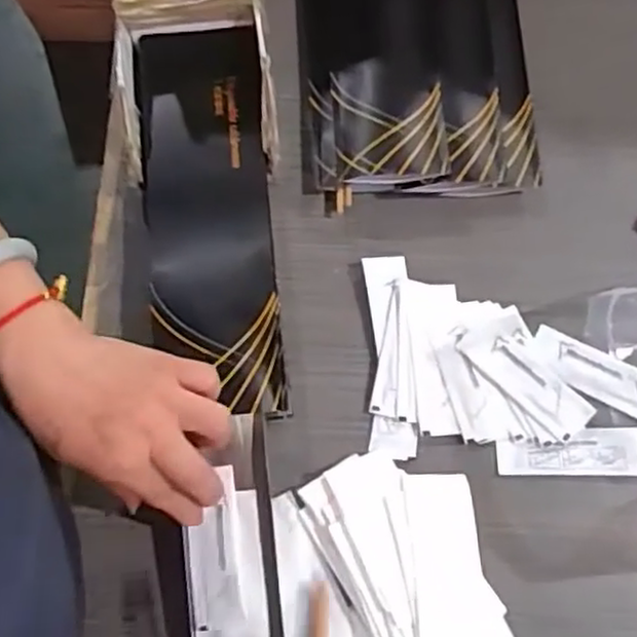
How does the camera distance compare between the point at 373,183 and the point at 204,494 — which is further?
the point at 373,183

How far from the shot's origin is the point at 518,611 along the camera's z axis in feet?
1.45

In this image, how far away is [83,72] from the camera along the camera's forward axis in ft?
4.51

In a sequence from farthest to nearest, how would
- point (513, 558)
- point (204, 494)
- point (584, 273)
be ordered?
point (584, 273), point (513, 558), point (204, 494)

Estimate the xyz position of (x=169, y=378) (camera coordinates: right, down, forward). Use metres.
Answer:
(-0.082, 0.033, 0.399)

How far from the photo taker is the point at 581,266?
500 mm

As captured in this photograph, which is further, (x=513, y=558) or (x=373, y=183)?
(x=373, y=183)

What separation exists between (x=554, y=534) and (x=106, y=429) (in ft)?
0.93

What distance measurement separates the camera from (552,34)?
54.2 cm

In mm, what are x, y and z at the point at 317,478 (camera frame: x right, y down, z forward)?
(0, 101, 455)

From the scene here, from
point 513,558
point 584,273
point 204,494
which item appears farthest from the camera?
point 584,273

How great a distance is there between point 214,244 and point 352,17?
208 millimetres

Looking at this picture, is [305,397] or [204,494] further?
[305,397]

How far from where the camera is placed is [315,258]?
19.99 inches

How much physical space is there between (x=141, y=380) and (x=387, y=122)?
250 millimetres

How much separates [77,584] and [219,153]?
29.0 cm

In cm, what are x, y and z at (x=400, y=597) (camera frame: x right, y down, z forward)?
(4.8, 16.4, 42.5)

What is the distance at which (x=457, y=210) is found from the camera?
515 millimetres

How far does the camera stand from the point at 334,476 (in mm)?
454

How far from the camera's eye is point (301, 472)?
18.32 inches

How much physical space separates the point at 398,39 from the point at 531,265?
0.636ft

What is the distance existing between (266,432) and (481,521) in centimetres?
14.9

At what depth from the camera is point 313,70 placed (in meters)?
0.53
